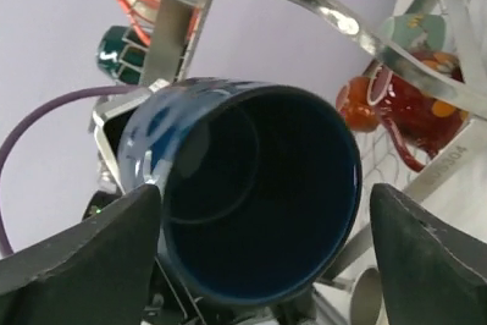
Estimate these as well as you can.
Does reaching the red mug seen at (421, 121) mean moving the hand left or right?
right

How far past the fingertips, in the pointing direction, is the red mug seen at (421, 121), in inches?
9.4 in

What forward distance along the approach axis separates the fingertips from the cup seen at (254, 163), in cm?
6.3 cm

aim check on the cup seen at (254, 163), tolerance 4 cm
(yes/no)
no

